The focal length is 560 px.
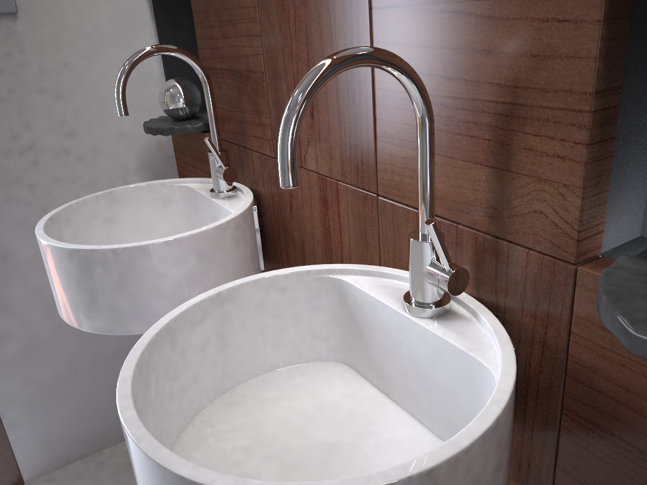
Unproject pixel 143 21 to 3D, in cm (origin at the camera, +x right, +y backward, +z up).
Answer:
(-46, -144, 57)

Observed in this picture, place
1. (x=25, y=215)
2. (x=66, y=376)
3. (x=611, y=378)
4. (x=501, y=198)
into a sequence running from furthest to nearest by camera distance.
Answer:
(x=66, y=376) → (x=25, y=215) → (x=501, y=198) → (x=611, y=378)

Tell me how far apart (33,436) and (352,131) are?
1.38 meters

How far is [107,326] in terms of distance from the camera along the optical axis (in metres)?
0.98

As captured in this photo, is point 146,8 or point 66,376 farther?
point 66,376

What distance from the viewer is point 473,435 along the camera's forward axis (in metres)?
0.46

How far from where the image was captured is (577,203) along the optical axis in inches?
20.6

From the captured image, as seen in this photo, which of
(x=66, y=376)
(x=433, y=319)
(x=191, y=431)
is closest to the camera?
(x=433, y=319)

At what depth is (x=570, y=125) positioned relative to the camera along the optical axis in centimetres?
51

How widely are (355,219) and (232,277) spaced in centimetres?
30

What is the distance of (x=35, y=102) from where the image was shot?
136cm

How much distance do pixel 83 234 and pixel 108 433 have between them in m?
0.81

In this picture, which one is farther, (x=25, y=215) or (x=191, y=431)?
(x=25, y=215)

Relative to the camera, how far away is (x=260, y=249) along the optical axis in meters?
1.13

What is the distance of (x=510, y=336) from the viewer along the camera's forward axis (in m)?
0.64

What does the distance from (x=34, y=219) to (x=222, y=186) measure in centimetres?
60

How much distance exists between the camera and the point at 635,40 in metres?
0.50

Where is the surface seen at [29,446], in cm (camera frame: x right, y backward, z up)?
(-84, -160, -58)

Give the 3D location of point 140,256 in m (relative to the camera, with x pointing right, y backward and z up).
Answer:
(-0.30, -0.93, -0.02)

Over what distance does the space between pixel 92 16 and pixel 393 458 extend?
4.15 ft

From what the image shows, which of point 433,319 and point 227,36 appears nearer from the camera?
point 433,319

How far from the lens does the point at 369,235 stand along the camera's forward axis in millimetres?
842

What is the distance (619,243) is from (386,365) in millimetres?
317
